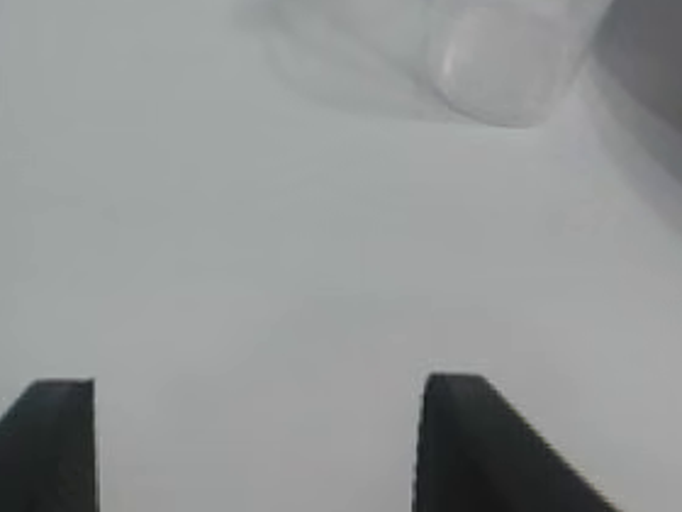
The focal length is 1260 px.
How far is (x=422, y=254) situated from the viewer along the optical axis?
420mm

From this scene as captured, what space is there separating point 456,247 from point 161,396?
0.11 m

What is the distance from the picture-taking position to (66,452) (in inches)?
4.15

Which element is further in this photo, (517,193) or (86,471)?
(517,193)

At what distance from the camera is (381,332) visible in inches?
15.89

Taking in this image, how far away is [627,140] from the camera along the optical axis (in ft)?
1.48

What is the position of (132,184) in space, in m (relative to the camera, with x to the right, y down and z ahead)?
(-0.071, -0.024, 0.423)

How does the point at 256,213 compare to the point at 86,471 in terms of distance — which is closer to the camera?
the point at 86,471

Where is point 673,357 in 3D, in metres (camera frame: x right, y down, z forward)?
(0.105, 0.032, 0.409)

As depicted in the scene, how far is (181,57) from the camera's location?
1.483 feet

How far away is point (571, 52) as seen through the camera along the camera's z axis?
1.444 feet

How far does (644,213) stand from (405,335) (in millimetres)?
98

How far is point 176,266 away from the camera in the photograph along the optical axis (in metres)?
0.41

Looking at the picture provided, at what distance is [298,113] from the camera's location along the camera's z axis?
1.457ft

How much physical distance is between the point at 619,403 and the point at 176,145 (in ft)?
0.55

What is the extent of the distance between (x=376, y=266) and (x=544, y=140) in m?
0.08

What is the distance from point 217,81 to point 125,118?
3.7cm

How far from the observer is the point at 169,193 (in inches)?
16.60

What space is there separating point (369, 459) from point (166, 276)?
0.09 m

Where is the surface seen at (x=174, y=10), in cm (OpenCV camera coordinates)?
(-6.2, -9.1, 46.2)
